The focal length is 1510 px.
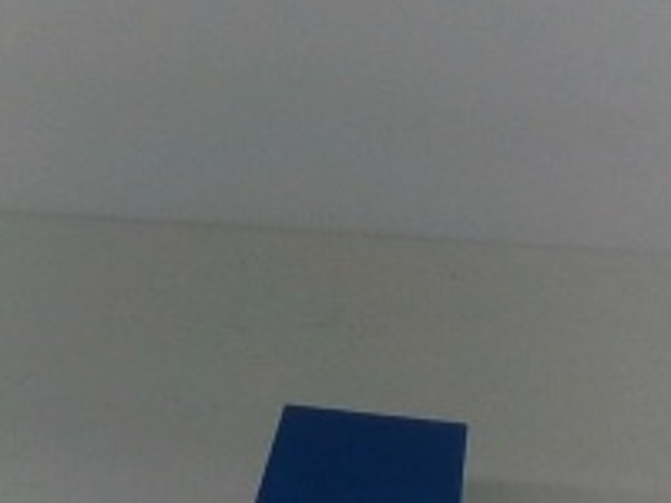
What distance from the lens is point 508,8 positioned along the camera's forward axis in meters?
0.604

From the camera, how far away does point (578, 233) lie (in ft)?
2.097

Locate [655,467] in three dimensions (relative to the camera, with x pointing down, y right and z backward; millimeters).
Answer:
(69, 102, -488)

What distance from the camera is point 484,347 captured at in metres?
0.560

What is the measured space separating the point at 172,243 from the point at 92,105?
0.214 feet

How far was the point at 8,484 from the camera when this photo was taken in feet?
1.482

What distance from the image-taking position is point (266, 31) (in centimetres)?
61.0

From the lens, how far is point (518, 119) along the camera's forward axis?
0.621 m

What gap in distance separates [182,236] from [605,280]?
0.570 feet

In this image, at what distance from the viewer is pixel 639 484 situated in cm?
47.6

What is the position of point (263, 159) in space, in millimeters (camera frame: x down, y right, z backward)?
(-38, -30, -630)

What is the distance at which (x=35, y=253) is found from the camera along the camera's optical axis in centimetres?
61.1

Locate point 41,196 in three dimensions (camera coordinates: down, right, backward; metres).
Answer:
(-0.024, -0.125, -0.640)

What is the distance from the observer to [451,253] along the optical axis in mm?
637
